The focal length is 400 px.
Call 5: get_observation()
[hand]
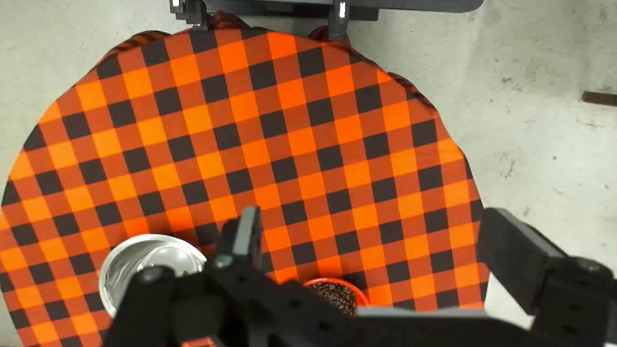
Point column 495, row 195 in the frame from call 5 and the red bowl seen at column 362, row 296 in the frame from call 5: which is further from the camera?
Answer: point column 495, row 195 in the frame from call 5
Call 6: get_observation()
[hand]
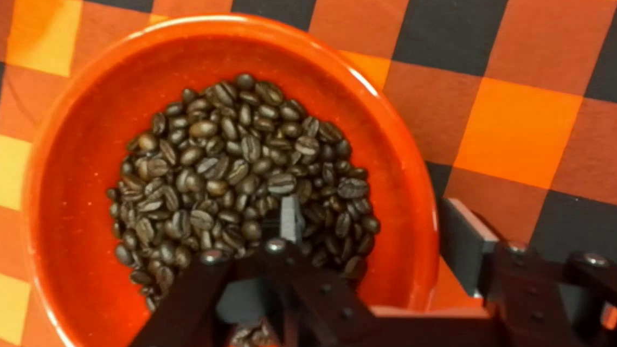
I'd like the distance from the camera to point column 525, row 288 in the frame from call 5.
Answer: 13.4 cm
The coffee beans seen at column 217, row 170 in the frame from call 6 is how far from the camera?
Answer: 17.3 cm
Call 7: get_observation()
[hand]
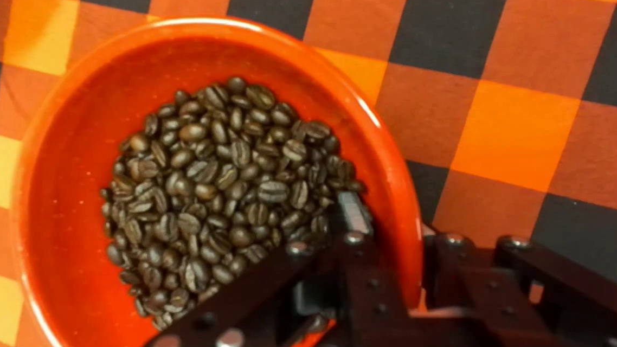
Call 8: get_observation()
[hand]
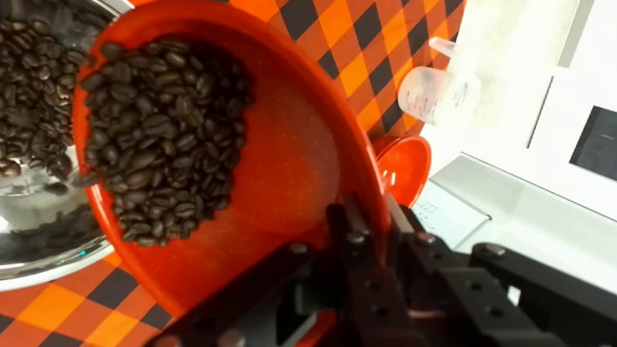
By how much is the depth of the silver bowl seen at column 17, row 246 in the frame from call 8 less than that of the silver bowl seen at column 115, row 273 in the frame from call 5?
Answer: 39.2 cm
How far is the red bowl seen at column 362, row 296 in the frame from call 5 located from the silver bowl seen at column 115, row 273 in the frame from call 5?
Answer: 43.2 cm
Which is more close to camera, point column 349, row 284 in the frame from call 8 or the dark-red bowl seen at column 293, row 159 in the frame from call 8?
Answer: point column 349, row 284 in the frame from call 8
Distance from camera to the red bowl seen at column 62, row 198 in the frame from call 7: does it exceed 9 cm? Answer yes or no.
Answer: yes
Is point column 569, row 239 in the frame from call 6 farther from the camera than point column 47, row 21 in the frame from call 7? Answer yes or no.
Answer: no
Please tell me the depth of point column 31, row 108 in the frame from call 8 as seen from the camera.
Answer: 26.6 cm
